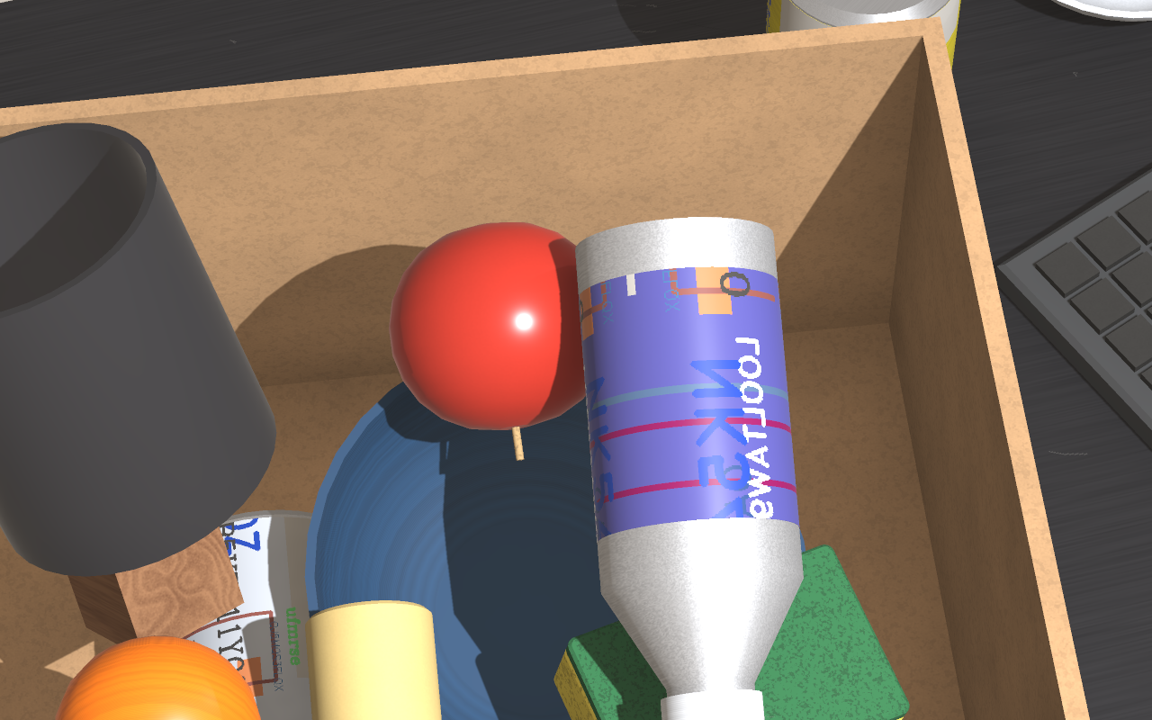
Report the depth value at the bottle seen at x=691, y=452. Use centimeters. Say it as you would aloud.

One hundred three centimetres.

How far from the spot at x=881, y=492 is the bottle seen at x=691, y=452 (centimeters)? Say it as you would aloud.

Twenty-one centimetres.

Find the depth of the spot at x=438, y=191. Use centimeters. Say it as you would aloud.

One hundred seventeen centimetres.

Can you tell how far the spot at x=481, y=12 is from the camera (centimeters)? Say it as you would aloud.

One hundred thirty-five centimetres.

